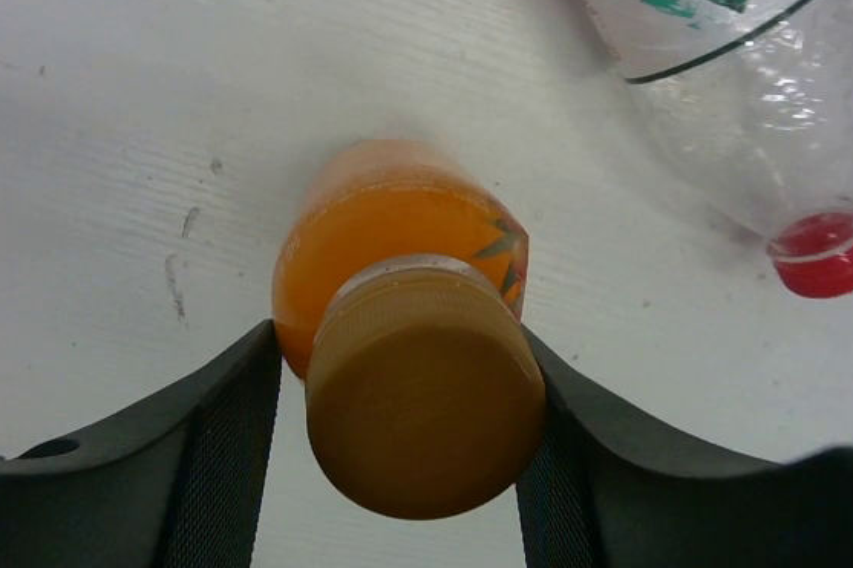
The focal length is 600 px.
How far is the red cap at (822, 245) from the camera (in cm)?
20.5
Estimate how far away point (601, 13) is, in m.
0.178
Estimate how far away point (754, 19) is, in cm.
15.6
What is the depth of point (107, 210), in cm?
20.9
